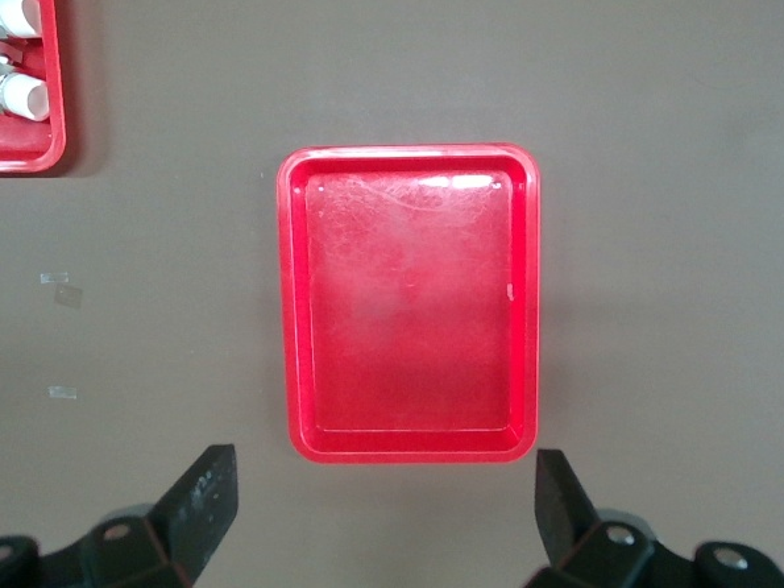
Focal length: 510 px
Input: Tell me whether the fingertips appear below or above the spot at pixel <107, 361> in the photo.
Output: Below.
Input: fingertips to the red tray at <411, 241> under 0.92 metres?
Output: Yes.
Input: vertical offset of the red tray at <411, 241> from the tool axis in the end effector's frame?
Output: Up by 0.049 metres.
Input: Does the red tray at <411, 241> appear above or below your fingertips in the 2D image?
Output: Above.
